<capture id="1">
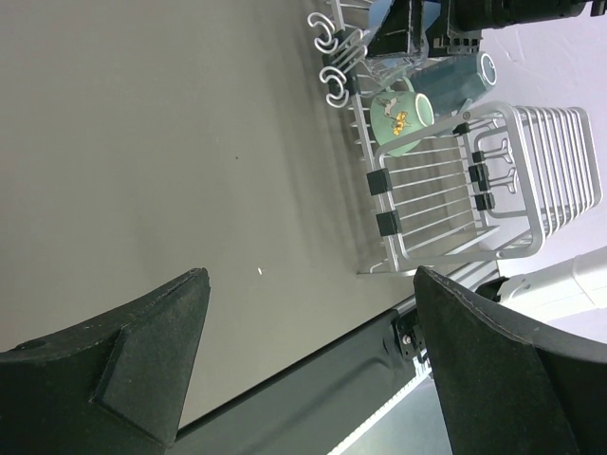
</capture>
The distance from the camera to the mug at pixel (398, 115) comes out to 49.9 centimetres.
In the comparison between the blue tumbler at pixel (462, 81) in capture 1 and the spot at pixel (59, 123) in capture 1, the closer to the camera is the spot at pixel (59, 123) in capture 1.
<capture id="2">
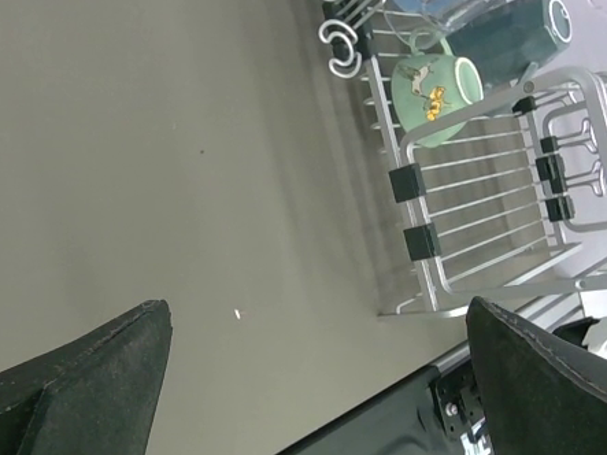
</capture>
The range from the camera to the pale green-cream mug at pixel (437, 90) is 50.3 centimetres.
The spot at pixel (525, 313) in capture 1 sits 48.1 centimetres from the camera.
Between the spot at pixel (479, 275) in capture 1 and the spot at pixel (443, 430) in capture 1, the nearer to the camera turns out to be the spot at pixel (443, 430) in capture 1.
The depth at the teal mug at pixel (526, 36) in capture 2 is 54.3 centimetres.
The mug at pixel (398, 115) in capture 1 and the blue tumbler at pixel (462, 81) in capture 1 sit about 12.6 centimetres from each other.
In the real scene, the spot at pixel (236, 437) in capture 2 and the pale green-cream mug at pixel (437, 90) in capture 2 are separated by 35.3 centimetres, point to point.
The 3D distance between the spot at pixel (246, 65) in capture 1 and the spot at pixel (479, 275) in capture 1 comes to 62.3 centimetres.
